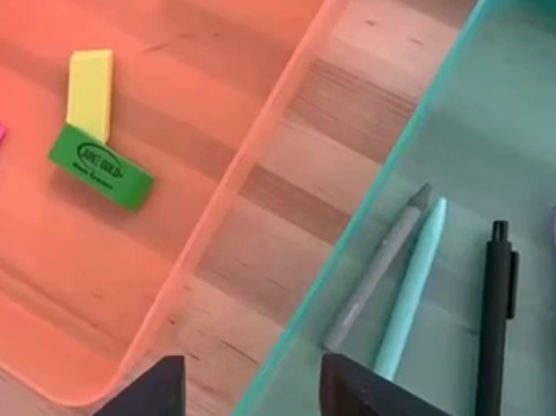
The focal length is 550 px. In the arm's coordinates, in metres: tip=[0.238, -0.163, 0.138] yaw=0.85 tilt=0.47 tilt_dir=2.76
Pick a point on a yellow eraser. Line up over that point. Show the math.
Yellow eraser: at (90, 63)
Going straight down, the gripper lands at: (284, 351)
Offset right in the image ≈ -0.092 m
Offset up in the image ≈ 0.140 m
Image right, in the arm's axes = (cos(yaw), sin(yaw)) = (cos(0.85), sin(0.85)) = (0.660, 0.751)
Image up, in the arm's axes = (-sin(yaw), cos(yaw)) = (-0.751, 0.660)
Move = offset right * image right + offset up * image up = -0.092 * (0.660, 0.751) + 0.140 * (-0.751, 0.660) = (-0.166, 0.023) m
Target = tip + move = (0.238, -0.163) + (-0.166, 0.023) = (0.072, -0.140) m
Length of the move = sqrt((-0.166)^2 + 0.023^2) = 0.168 m
Already lined up (within 0.02 m)? 0.168 >= 0.02, so no
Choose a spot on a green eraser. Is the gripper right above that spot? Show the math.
Green eraser: at (83, 155)
Going straight down, the gripper lands at: (284, 351)
Offset right in the image ≈ -0.092 m
Offset up in the image ≈ 0.091 m
Image right, in the arm's axes = (cos(yaw), sin(yaw)) = (cos(0.85), sin(0.85)) = (0.660, 0.751)
Image up, in the arm's axes = (-sin(yaw), cos(yaw)) = (-0.751, 0.660)
Move = offset right * image right + offset up * image up = -0.092 * (0.660, 0.751) + 0.091 * (-0.751, 0.660) = (-0.129, -0.009) m
Target = tip + move = (0.238, -0.163) + (-0.129, -0.009) = (0.109, -0.172) m
Length of the move = sqrt((-0.129)^2 + (-0.009)^2) = 0.129 m
Lined up (within 0.02 m)? 0.129 >= 0.02, so no
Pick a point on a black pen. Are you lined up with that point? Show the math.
Black pen: at (502, 258)
Going straight down, the gripper lands at: (284, 351)
Offset right in the image ≈ 0.095 m
Offset up in the image ≈ 0.041 m
Image right, in the arm's axes = (cos(yaw), sin(yaw)) = (cos(0.85), sin(0.85)) = (0.660, 0.751)
Image up, in the arm's axes = (-sin(yaw), cos(yaw)) = (-0.751, 0.660)
Move = offset right * image right + offset up * image up = 0.095 * (0.660, 0.751) + 0.041 * (-0.751, 0.660) = (0.032, 0.098) m
Target = tip + move = (0.238, -0.163) + (0.032, 0.098) = (0.270, -0.065) m
Length of the move = sqrt(0.032^2 + 0.098^2) = 0.103 m
Lined up (within 0.02 m)? 0.103 >= 0.02, so no
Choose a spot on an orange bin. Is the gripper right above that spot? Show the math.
Orange bin: at (46, 272)
Going straight down, the gripper lands at: (284, 351)
Offset right in the image ≈ -0.117 m
Offset up in the image ≈ 0.038 m
Image right, in the arm's axes = (cos(yaw), sin(yaw)) = (cos(0.85), sin(0.85)) = (0.660, 0.751)
Image up, in the arm's axes = (-sin(yaw), cos(yaw)) = (-0.751, 0.660)
Move = offset right * image right + offset up * image up = -0.117 * (0.660, 0.751) + 0.038 * (-0.751, 0.660) = (-0.106, -0.063) m
Target = tip + move = (0.238, -0.163) + (-0.106, -0.063) = (0.132, -0.226) m
Length of the move = sqrt((-0.106)^2 + (-0.063)^2) = 0.123 m
Lined up (within 0.02 m)? 0.123 >= 0.02, so no
